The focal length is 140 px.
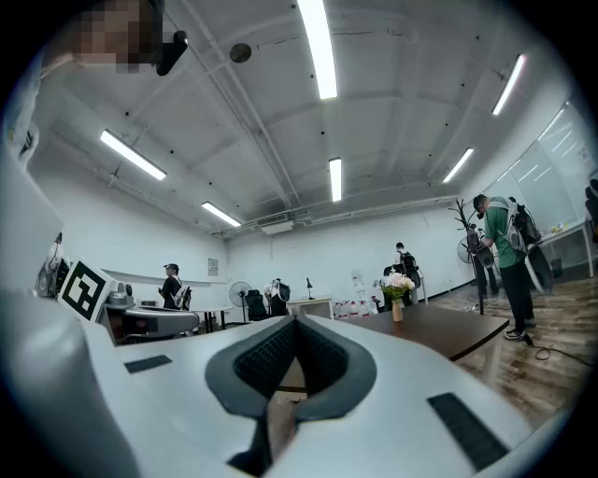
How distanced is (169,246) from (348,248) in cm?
451.5

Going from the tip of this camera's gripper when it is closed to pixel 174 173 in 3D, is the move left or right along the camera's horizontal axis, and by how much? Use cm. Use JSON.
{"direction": "left", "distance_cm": 245.8}

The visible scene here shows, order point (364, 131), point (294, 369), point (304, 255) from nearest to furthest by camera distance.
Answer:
point (294, 369), point (364, 131), point (304, 255)

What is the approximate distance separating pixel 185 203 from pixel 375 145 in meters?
4.694

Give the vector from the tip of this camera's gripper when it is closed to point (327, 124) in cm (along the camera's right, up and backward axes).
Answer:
(51.0, 219.1, -194.0)

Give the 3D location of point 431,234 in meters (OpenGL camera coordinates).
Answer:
(3.805, 0.286, -3.200)

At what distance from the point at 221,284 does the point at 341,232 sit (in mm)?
4036

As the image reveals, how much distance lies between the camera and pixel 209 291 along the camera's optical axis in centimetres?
361.4

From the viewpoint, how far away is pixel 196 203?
120.43 inches

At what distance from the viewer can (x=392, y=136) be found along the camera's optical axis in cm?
228.7

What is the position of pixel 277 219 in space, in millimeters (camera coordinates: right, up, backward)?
(-583, 653, -3659)

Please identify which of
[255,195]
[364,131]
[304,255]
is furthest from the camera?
[304,255]

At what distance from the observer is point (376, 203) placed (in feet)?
12.344

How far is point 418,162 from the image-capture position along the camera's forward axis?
292.9 cm

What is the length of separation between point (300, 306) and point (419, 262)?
3411mm

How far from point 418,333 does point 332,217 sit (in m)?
3.282

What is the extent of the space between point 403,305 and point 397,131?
3337 mm

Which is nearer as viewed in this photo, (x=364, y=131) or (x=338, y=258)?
(x=364, y=131)

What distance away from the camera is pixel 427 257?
3.044 meters

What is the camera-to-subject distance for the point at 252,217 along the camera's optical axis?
419.3cm

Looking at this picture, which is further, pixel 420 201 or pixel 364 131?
pixel 420 201

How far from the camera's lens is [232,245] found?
4.722 metres

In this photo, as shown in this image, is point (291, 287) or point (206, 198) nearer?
point (206, 198)

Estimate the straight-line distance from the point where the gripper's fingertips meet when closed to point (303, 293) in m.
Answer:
3.817

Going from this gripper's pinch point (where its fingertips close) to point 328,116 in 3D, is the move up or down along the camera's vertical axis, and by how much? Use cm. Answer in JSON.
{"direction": "up", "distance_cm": 224.7}

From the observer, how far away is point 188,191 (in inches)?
103.68

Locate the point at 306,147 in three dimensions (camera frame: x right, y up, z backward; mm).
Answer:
(134, 1905, -2463)
